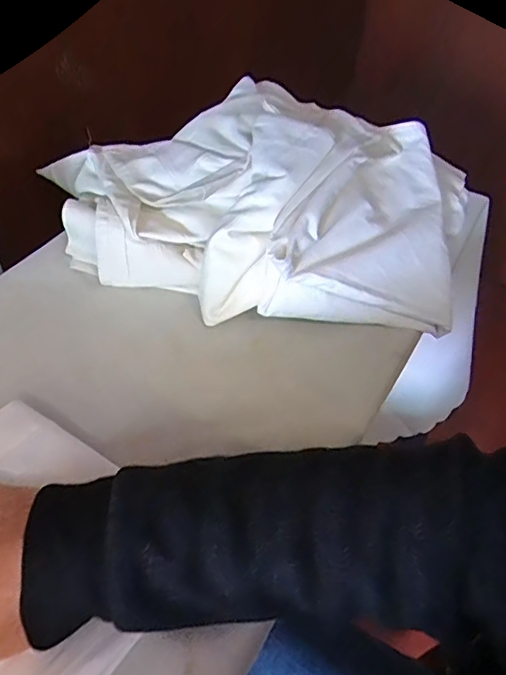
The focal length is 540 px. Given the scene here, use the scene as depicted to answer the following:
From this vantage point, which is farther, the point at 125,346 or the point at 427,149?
the point at 427,149

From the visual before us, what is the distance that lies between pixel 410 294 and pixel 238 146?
23.2 cm

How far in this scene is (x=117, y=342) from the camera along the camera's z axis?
1.667 ft

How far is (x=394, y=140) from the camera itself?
61.2cm

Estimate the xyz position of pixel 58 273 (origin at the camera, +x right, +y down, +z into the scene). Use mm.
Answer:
(-202, -66, 563)

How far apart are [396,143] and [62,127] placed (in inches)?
35.21

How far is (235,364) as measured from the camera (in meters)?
0.475

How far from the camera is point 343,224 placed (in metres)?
0.519

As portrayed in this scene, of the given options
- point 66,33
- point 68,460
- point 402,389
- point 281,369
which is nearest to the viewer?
point 68,460

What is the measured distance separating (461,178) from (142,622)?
0.566m

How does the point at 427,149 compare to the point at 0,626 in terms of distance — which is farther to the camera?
the point at 427,149

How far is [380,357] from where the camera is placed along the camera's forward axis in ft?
1.591

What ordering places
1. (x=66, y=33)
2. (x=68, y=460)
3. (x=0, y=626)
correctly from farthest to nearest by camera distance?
1. (x=66, y=33)
2. (x=68, y=460)
3. (x=0, y=626)

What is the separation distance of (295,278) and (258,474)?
0.218m

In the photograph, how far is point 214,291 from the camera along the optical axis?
50.2 centimetres

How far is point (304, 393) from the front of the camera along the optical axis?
453mm

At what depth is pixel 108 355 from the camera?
19.61 inches

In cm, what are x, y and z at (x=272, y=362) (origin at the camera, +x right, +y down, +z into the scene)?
(1.7, 2.2, 46.9)

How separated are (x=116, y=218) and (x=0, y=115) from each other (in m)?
0.867

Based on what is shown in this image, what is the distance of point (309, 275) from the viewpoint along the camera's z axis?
491 millimetres

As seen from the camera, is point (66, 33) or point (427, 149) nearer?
point (427, 149)

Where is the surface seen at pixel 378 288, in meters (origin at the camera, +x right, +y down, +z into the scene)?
(0.116, -0.046, 0.505)

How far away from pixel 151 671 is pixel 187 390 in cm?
21.4
